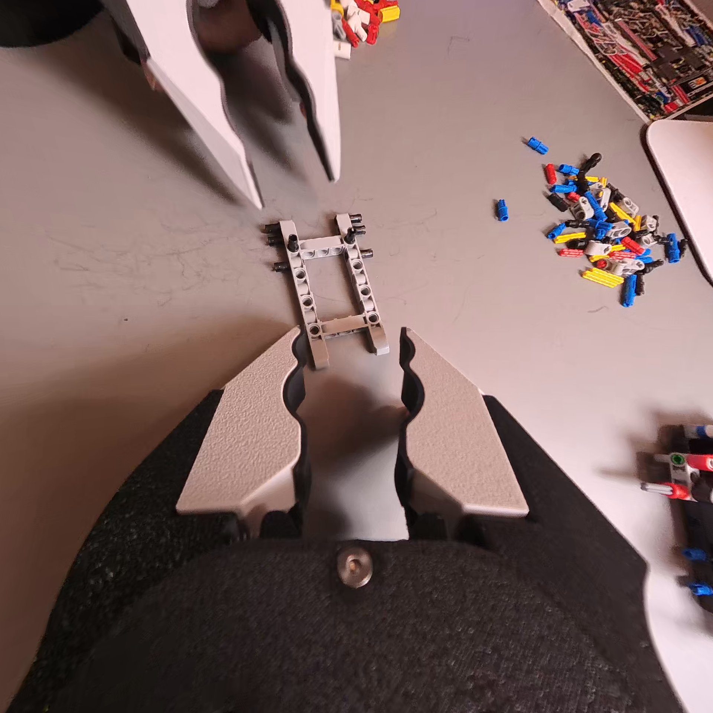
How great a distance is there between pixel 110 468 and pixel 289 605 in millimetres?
129

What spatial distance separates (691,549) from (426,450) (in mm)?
200

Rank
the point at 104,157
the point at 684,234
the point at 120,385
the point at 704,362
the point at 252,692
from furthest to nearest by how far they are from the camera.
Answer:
the point at 684,234
the point at 704,362
the point at 104,157
the point at 120,385
the point at 252,692

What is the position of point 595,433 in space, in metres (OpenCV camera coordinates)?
(0.139, 0.045, 0.175)

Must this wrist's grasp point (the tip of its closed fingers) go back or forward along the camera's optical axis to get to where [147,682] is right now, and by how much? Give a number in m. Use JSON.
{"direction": "back", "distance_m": 0.114}

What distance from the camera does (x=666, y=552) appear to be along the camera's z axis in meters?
0.163

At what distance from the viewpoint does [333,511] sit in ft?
0.463

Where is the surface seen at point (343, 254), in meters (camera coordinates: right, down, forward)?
(-0.008, -0.060, 0.176)

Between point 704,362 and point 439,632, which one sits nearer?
point 439,632

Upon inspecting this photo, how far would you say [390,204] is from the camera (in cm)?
19.1

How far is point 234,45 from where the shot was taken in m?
0.180

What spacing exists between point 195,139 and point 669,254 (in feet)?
1.086

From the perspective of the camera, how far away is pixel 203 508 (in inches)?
2.43

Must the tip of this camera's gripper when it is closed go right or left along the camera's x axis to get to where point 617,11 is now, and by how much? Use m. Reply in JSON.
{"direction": "right", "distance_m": 0.255}

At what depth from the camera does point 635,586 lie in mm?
154

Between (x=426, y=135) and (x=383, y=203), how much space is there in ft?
0.229

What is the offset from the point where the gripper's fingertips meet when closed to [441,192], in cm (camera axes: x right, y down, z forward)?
(5.7, -9.6, 4.8)

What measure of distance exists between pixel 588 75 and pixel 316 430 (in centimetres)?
37.6

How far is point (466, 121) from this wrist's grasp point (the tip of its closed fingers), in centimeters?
19.2

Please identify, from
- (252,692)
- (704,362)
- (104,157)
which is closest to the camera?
(252,692)

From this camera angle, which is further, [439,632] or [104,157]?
[104,157]

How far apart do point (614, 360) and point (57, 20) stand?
39.3cm

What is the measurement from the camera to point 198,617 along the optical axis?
0.044 m

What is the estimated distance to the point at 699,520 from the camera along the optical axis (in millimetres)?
162

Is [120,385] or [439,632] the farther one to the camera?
[120,385]

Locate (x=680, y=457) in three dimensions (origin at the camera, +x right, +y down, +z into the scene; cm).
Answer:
(17.4, 5.4, 16.1)

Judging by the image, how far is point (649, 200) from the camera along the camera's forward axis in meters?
0.234
